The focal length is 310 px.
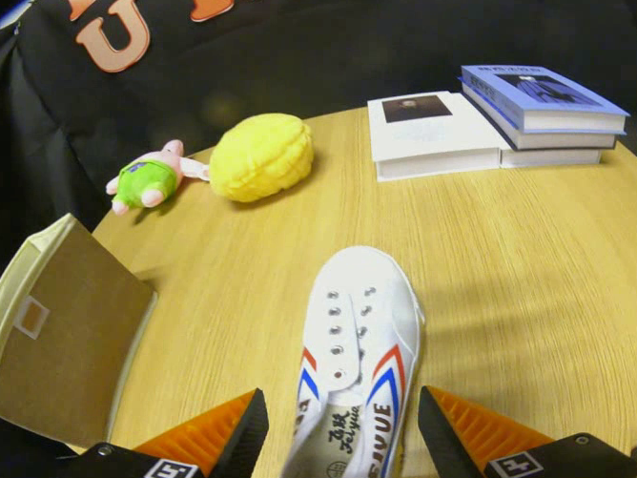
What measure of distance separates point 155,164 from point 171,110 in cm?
36.3

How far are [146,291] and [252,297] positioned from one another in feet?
0.56

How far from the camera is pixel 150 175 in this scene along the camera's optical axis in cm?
52.6

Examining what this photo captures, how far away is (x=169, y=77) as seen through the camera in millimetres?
679

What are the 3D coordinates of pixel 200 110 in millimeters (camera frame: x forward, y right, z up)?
(753, -326, 412)

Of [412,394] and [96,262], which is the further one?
[96,262]

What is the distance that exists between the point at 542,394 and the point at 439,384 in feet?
0.26

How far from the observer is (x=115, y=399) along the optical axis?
0.27m

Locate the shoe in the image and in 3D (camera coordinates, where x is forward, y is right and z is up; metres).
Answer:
(355,370), at (0.170, 0.021, -0.089)

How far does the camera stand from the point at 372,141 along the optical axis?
403 millimetres

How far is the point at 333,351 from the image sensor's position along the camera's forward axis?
0.611 ft

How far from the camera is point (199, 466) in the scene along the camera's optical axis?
6.9 centimetres

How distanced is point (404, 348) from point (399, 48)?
0.67 metres

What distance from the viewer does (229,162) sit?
0.39 metres

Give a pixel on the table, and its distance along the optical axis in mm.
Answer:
(579, 294), 189 mm

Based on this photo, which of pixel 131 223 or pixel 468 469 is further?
pixel 131 223

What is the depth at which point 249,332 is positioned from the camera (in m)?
0.29

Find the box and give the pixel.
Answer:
(54, 341)

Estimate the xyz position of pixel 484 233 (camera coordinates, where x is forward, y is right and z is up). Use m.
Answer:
(0.274, 0.161, 0.010)

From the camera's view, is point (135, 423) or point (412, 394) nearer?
point (412, 394)
